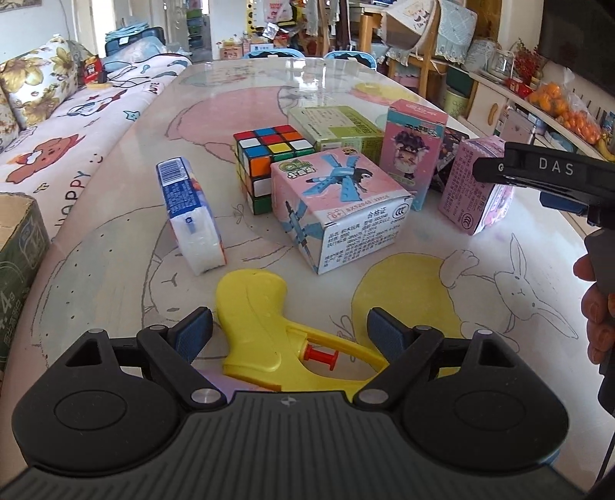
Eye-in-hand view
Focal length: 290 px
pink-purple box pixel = (473,185)
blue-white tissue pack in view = yes
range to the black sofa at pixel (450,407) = not visible
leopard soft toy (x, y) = no leopard soft toy visible
